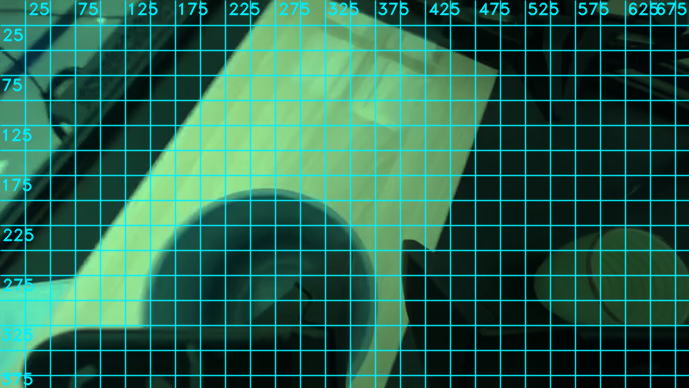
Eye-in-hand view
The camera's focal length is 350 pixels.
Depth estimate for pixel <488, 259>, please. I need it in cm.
37.4
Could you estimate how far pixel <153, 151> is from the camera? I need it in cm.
38.8
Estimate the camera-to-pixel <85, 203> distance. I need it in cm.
36.5
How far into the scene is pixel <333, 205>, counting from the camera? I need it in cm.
23.4
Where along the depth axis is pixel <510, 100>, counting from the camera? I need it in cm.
44.0
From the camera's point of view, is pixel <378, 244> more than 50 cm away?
Nope.
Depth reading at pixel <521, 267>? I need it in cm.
37.4
